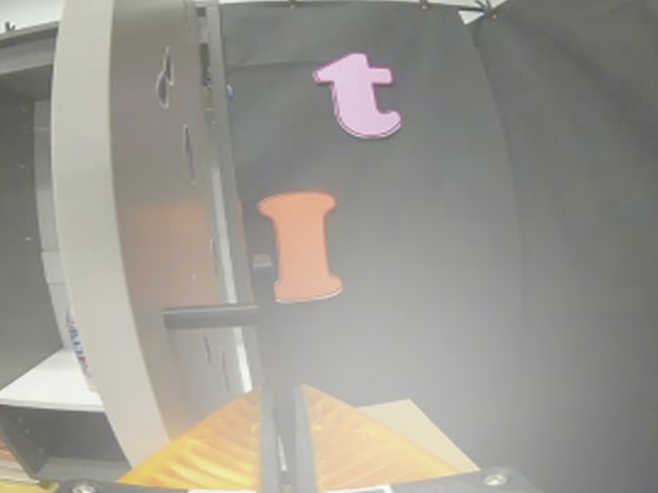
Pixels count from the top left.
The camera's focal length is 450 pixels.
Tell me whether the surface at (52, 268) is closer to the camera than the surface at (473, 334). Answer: yes
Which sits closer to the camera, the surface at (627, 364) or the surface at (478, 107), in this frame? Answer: the surface at (627, 364)
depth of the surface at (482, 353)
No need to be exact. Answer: 1185 mm
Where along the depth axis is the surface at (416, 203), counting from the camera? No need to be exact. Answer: 1154 mm
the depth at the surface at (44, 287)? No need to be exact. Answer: 759 mm
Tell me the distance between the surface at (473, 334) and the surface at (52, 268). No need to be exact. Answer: 1090 mm
